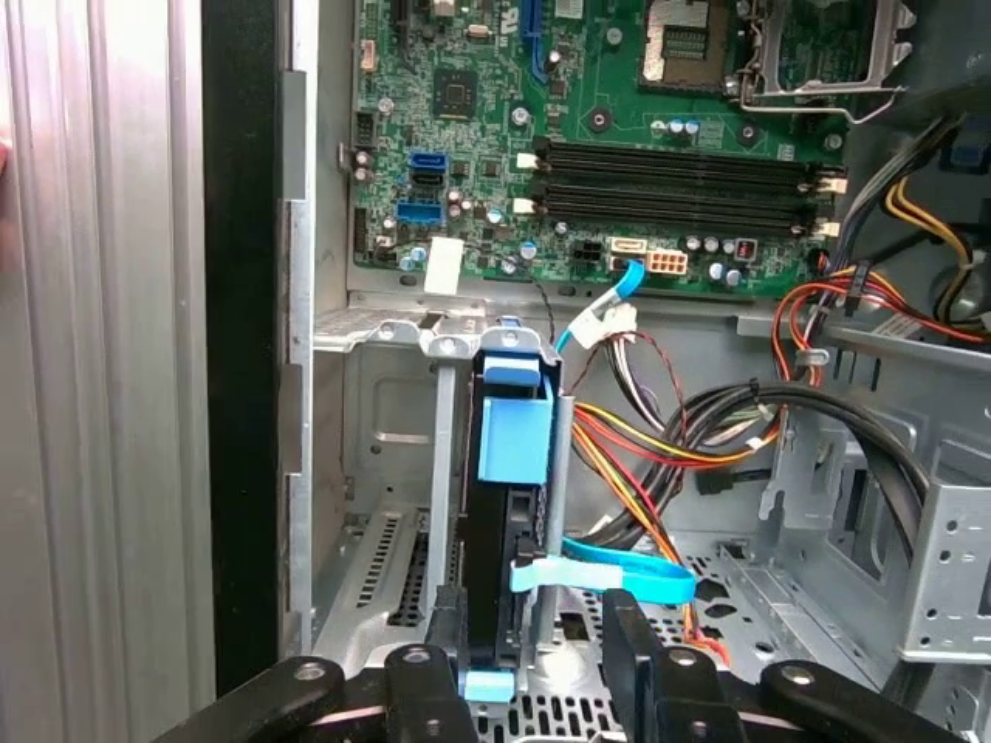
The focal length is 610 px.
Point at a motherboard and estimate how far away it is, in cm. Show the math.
Pixel: (565, 138)
Edge pixels: (352, 138), (842, 152)
Apparent span = sqrt((842 - 352)^2 + (152 - 138)^2) = 490 px
Actual span: about 24.5 cm
Distance = focal length * actual span / apparent span = 610 * 24.5 / 490 = 30.5 cm
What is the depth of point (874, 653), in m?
0.263
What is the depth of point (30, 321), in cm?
33.3
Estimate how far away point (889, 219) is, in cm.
32.1
